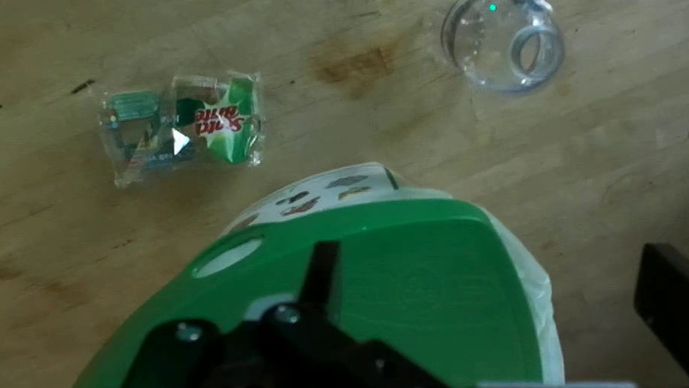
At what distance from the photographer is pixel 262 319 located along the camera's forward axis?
11.6 centimetres

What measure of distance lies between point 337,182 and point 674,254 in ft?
1.014

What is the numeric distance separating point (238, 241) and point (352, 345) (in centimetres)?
22.5

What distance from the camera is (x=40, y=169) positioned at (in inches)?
18.88

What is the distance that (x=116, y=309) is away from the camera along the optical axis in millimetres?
528

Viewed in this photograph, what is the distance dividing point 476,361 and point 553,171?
0.890 feet

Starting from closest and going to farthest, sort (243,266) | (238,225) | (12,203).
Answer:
(243,266) < (238,225) < (12,203)

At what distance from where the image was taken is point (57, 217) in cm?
49.4

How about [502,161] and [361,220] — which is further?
[502,161]

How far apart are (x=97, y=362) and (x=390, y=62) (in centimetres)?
31.0

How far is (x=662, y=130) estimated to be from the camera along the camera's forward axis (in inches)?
19.99

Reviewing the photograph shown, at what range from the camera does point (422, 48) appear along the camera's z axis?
0.467 m

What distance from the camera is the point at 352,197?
38.3 cm

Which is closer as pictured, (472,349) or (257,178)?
(472,349)

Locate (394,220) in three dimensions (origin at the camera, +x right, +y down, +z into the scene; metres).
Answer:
(0.027, 0.014, 0.293)

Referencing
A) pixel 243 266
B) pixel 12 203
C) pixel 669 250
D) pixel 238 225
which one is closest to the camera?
pixel 669 250

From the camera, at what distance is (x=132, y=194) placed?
0.492 m

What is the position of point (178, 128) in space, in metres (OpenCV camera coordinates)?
(-0.133, -0.053, 0.455)

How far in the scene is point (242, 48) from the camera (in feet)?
1.503

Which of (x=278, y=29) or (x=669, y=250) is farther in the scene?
(x=278, y=29)

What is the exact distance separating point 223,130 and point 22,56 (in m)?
0.161

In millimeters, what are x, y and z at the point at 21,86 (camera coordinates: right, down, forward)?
(-254, -85, 457)

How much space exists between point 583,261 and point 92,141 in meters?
0.472
